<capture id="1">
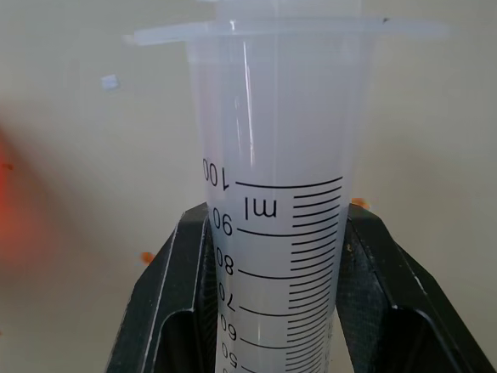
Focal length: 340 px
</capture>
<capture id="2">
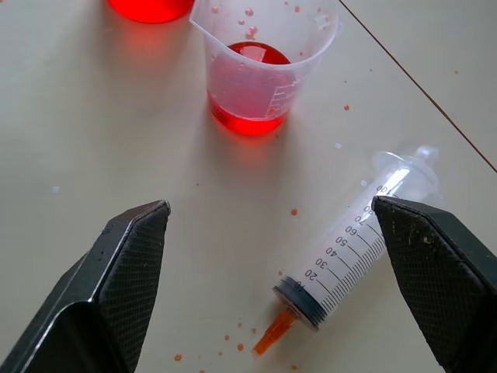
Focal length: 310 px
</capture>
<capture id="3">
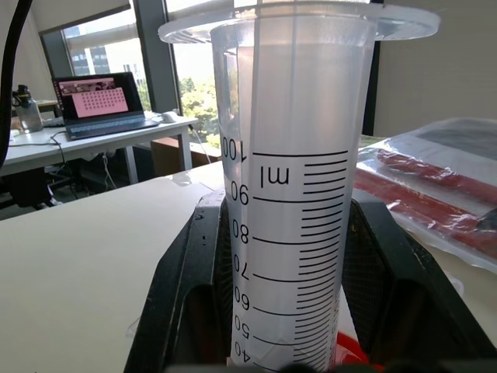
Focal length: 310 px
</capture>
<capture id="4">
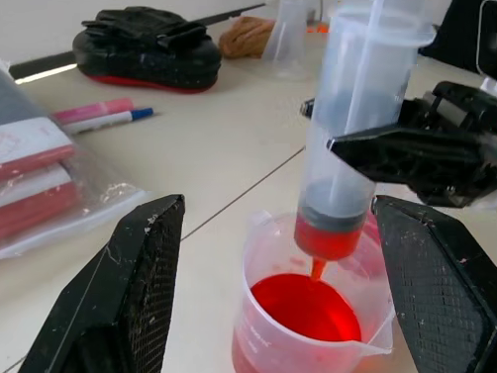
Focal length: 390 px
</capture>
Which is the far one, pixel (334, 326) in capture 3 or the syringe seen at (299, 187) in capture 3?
pixel (334, 326) in capture 3
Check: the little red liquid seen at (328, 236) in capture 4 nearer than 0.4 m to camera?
yes
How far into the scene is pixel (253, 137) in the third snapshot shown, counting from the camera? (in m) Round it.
0.07 m
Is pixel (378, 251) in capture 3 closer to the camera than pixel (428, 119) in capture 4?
yes
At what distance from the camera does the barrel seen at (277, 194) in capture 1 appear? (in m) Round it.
0.06 m
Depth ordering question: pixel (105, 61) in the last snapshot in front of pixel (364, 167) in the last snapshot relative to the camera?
no
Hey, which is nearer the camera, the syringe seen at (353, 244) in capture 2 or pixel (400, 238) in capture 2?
pixel (400, 238) in capture 2
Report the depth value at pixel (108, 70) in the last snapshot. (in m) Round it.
0.56 m
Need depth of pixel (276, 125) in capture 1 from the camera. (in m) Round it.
0.06 m
